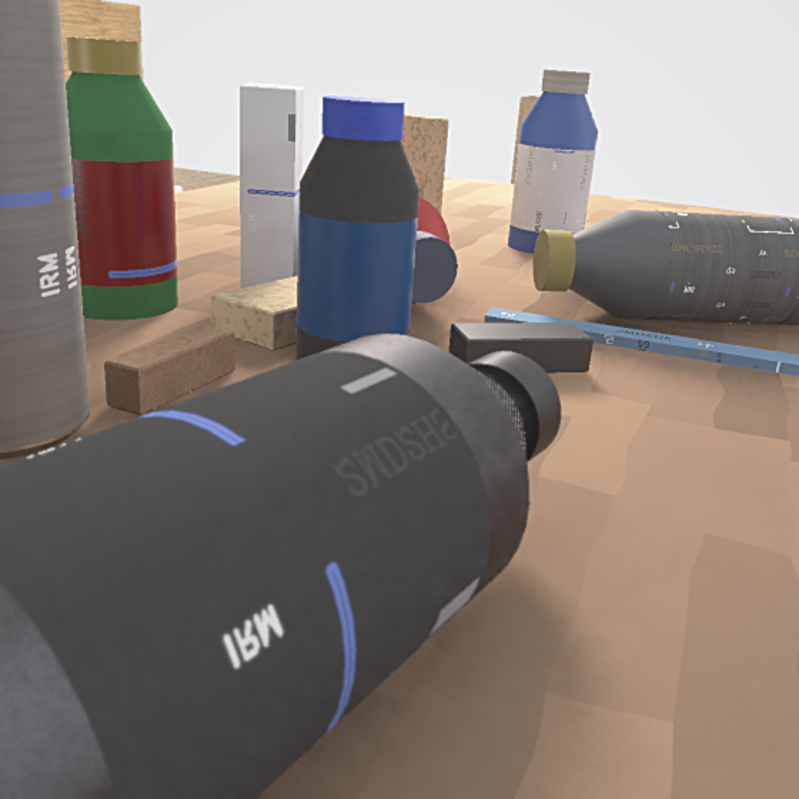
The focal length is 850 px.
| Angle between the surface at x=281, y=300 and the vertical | 90° |
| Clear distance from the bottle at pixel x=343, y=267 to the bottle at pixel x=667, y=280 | 93 millimetres |
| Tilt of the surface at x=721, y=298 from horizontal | 70° |
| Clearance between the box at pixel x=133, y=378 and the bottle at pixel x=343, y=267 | 26 millimetres |
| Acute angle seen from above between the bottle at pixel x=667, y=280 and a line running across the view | 5° |
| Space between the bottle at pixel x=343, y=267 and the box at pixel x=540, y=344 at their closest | 19 millimetres |
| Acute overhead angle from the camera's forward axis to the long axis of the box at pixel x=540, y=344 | 75° |
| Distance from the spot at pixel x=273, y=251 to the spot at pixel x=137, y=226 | 74 millimetres |
